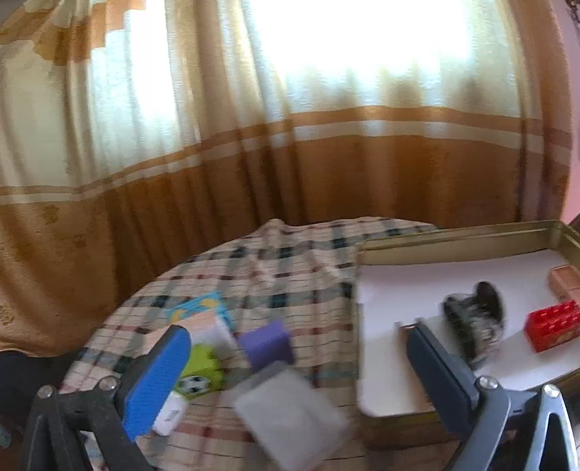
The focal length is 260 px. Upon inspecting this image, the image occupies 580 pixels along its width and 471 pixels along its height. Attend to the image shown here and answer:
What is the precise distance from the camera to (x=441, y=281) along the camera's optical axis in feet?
0.786

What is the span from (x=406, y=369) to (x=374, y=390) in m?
0.031

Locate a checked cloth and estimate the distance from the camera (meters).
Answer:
(271, 269), 0.352 meters

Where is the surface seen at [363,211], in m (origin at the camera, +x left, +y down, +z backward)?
(-0.174, -0.059, -0.604)

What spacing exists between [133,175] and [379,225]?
977 mm

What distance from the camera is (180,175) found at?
0.797 meters

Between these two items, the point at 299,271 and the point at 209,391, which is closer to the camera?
the point at 209,391

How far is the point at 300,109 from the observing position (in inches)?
21.14

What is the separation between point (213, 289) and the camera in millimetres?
325

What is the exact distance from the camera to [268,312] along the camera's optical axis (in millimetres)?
273

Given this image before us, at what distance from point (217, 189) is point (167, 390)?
2.290 feet

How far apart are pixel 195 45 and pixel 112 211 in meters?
0.863

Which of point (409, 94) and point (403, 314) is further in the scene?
point (409, 94)

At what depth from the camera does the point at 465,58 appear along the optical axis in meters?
0.386

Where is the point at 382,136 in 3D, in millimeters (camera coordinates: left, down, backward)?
(-188, -207, -490)

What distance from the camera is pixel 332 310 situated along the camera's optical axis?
256 millimetres

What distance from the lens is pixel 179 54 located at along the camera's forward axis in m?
0.583

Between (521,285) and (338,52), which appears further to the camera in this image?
(338,52)
